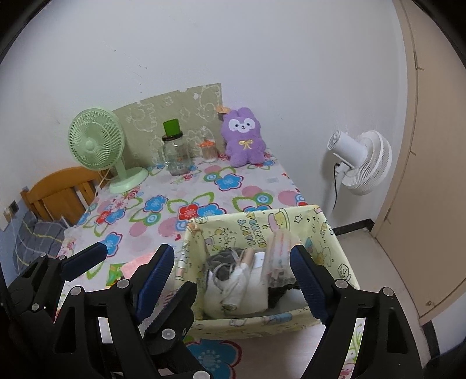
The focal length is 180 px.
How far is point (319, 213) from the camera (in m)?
0.236
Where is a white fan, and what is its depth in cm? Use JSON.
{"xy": [366, 157], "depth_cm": 53.5}
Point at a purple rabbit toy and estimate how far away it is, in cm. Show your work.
Pixel: (240, 126)
Edges: (226, 141), (260, 133)
Apparent span = √((260 − 226)² + (141 − 133)²) = 35 px
Actual span ≈ 11.8 cm
Distance from the camera = focal length × actual span / apparent span = 180 × 11.8 / 35 = 60.7 cm
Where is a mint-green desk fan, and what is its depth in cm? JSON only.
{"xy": [96, 137], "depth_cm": 39.2}
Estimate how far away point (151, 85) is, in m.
0.519
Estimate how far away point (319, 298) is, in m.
0.068
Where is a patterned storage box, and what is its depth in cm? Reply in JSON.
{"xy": [211, 233], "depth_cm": 26.5}
